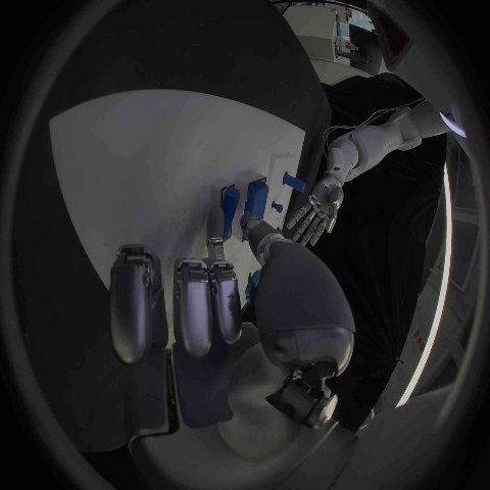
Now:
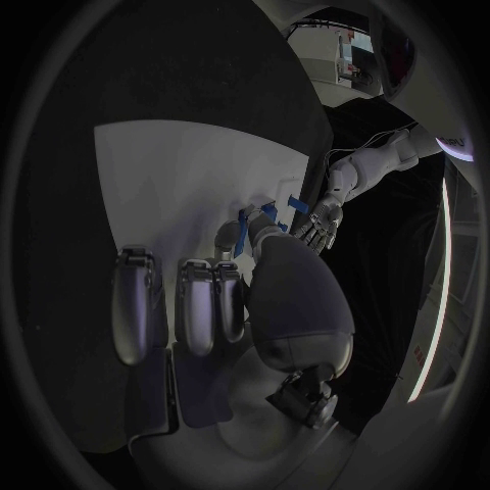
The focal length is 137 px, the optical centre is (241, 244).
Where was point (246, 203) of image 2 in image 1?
[232, 180]
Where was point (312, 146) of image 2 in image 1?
[309, 121]
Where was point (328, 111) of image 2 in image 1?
[326, 88]
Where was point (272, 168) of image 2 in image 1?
[263, 142]
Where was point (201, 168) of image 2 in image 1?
[176, 143]
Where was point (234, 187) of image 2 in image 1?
[218, 162]
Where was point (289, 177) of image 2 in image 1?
[283, 152]
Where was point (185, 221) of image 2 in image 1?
[161, 204]
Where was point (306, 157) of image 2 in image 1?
[303, 132]
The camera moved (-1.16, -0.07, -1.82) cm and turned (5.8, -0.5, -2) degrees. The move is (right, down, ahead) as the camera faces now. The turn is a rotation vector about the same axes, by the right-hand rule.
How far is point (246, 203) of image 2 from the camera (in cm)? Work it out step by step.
Same point in image 1: (232, 180)
Lens distortion: too large to triangulate
Depth ~ 18.1 cm
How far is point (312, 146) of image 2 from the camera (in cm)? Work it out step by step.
Same point in image 1: (309, 121)
Lens distortion: too large to triangulate
Depth ~ 31.8 cm
